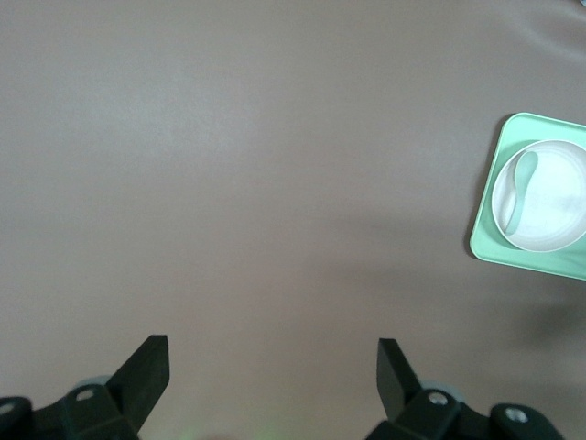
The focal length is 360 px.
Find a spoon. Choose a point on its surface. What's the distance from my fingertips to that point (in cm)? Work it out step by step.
Where the fingertips would meet: at (273, 358), depth ≈ 16.4 cm
Spoon: at (526, 167), depth ≈ 62.6 cm
Ahead = object depth - fingertip depth = 62.6 - 16.4 = 46.2 cm
Right of the fingertips ≈ 42.0 cm
Down from the fingertips ≈ -16.3 cm
Distance = sqrt(ahead^2 + right^2 + down^2) = sqrt(46.2^2 + 42.0^2 + (-16.3)^2) = 64.5 cm
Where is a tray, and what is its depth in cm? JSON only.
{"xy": [524, 128], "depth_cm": 62.0}
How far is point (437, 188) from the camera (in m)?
0.632
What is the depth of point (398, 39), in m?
0.593
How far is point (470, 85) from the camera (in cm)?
60.8
